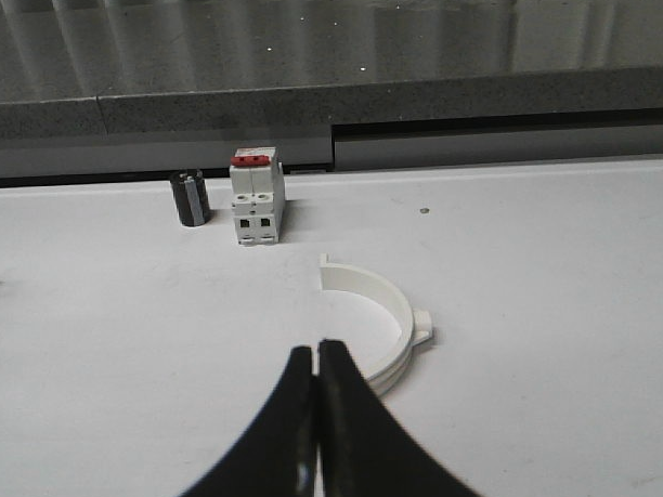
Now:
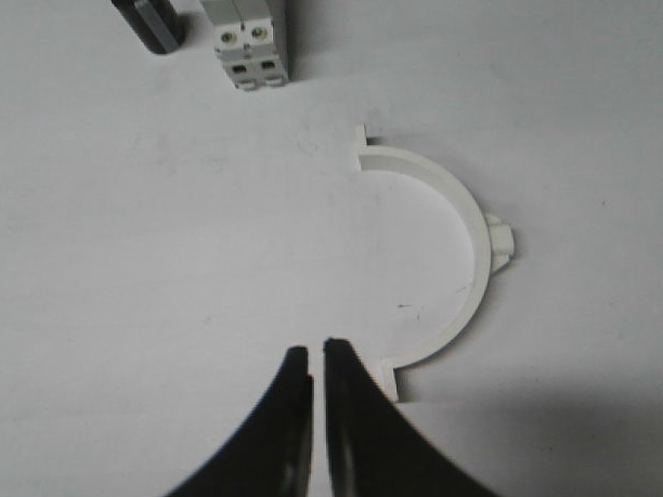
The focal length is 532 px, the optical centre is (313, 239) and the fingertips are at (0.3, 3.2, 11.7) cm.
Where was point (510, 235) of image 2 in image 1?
[429, 317]
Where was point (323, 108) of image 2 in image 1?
[300, 256]
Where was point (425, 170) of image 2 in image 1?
[370, 277]
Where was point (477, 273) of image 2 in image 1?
[400, 339]
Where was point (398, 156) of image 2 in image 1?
[350, 269]
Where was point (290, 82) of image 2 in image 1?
[279, 243]
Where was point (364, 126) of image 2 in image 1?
[327, 255]
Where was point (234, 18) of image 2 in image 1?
[248, 190]
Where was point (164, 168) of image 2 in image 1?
[170, 282]
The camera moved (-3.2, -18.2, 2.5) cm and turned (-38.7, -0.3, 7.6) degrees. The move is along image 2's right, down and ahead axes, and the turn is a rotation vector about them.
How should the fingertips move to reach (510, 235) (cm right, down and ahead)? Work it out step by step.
Same point in image 1: (429, 317)
Lens distortion: small
Corrected for the turn = (429, 317) rotated by (38.7, 0.3, -7.6) degrees = (434, -92)
Disparity in y = -92 - 235 = -327 px
Pixels from centre = -92 - 239 = -331 px
Depth = (focal length × move down - pixels from centre × move ahead) / disparity = (532 × (-18.2) - (-331) × 2.5) / (-327) = (-9682.4 - (-827.5)) / (-327) = -8854.9 / (-327) = 27.1 cm
Right of the camera = (x - centre x) × depth / focal length = (510 - 313) × 27.1 / 532 = 10.0 cm
Down from the camera = (y - centre y) × depth / focal length = (235 - 239) × 27.1 / 532 = -0.2 cm
Offset = (right, down, depth) - fingertips = (10.0, -0.2, 27.1) - (0.3, 3.2, 11.7) = (9.7, -3.4, 15.4) cm
Would closing now pinch that exact spot? no
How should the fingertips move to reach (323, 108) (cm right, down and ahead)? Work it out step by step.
Same point in image 1: (300, 256)
Lens distortion: small
Corrected for the turn = (300, 256) rotated by (38.7, 0.3, -7.6) degrees = (274, -156)
Disparity in y = -156 - 108 = -264 px
Pixels from centre = -156 - 239 = -395 px
Depth = (focal length × move down - pixels from centre × move ahead) / disparity = (532 × (-18.2) - (-395) × 2.5) / (-264) = (-9682.4 - (-987.5)) / (-264) = -8694.9 / (-264) = 32.9 cm
Right of the camera = (x - centre x) × depth / focal length = (323 - 313) × 32.9 / 532 = 0.6 cm
Down from the camera = (y - centre y) × depth / focal length = (108 - 239) × 32.9 / 532 = -8.1 cm
Offset = (right, down, depth) - fingertips = (0.6, -8.1, 32.9) - (0.3, 3.2, 11.7) = (0.3, -11.3, 21.2) cm
Would closing now pinch that exact spot? no
